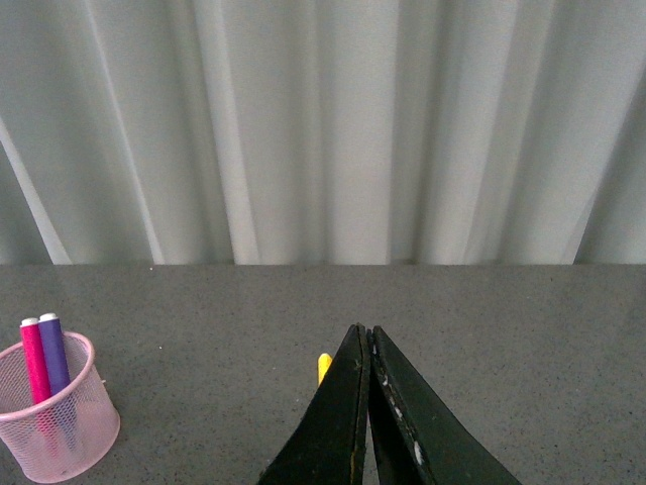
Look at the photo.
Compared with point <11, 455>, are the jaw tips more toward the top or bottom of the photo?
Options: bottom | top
top
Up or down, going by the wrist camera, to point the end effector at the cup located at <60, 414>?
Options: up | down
down
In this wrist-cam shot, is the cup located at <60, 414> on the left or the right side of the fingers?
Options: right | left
left
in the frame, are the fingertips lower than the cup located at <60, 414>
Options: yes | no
no
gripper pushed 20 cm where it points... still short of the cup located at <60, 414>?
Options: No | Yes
No
